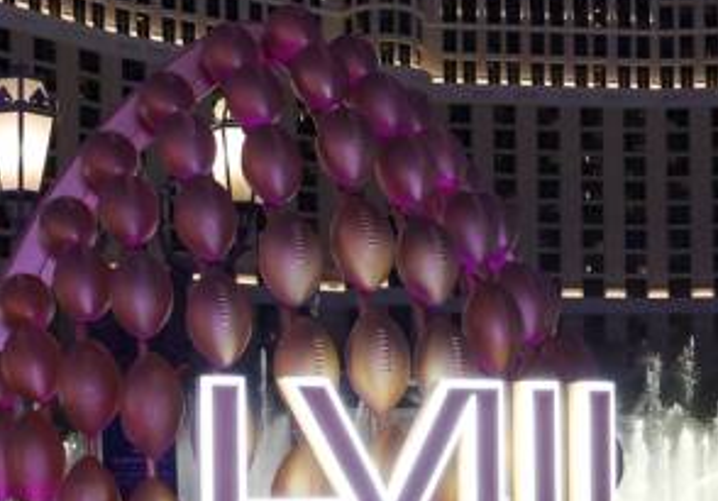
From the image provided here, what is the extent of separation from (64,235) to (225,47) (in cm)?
116

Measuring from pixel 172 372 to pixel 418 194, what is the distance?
4.70 feet

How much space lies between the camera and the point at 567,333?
8.34m

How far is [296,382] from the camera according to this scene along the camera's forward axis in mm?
6945

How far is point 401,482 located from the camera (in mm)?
6916

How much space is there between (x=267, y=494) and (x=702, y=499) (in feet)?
190

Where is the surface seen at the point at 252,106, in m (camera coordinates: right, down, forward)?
(-0.49, -0.67, 7.74)

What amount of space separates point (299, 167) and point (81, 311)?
1.22m

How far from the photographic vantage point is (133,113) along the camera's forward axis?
793 centimetres

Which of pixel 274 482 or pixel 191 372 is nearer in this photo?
pixel 274 482

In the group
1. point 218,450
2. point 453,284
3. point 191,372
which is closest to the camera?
point 218,450

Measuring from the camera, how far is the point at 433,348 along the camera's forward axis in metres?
7.46

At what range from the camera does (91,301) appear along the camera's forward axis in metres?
7.49

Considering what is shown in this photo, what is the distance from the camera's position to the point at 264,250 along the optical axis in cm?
751

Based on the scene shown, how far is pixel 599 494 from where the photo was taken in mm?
7683

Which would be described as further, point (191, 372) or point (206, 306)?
point (191, 372)

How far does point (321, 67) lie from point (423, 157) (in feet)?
2.08

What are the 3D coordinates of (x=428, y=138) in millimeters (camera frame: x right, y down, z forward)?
(325, -527, 7902)

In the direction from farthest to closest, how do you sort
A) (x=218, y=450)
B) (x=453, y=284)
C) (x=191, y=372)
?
(x=191, y=372)
(x=453, y=284)
(x=218, y=450)

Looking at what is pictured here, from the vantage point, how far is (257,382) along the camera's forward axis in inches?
2447

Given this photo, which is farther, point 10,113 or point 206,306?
point 10,113

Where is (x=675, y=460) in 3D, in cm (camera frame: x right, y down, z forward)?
(1395, 929, 7455)

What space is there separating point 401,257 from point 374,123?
0.67m
